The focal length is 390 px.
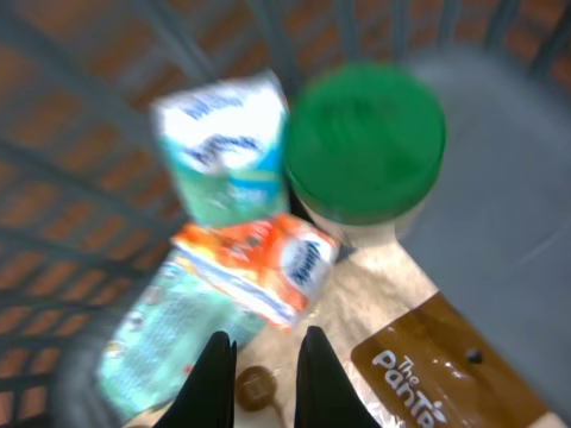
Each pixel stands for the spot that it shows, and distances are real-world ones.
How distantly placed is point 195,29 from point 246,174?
0.197ft

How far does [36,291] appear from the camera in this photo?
0.190m

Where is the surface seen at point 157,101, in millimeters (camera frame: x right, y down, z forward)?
(-52, -45, 152)

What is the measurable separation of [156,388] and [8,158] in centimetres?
14.8

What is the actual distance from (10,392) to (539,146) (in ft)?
1.096

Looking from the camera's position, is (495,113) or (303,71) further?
(495,113)

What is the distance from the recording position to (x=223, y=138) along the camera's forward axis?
6.16 inches

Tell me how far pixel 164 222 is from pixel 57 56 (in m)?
0.112

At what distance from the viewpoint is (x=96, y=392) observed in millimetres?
236

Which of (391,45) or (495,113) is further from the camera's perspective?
(495,113)

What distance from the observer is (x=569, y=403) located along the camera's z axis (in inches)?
7.61

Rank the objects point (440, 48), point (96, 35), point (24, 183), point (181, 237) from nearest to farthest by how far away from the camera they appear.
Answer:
point (96, 35)
point (24, 183)
point (181, 237)
point (440, 48)

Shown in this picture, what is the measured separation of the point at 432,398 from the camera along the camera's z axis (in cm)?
19.1

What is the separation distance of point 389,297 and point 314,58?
130 mm

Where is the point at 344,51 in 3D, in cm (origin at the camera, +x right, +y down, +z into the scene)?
(2.8, -7.7, 18.6)

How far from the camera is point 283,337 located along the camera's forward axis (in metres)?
0.209

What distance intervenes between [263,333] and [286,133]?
11.1 cm

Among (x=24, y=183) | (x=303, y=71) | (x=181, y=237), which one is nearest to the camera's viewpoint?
(x=24, y=183)

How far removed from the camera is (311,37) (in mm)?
170

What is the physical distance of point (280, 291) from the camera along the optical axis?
7.42 inches

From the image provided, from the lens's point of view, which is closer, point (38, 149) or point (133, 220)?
point (38, 149)

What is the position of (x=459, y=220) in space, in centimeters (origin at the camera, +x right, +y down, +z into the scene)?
(9.8, 0.4, 22.6)

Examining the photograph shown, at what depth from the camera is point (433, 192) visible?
0.765 feet
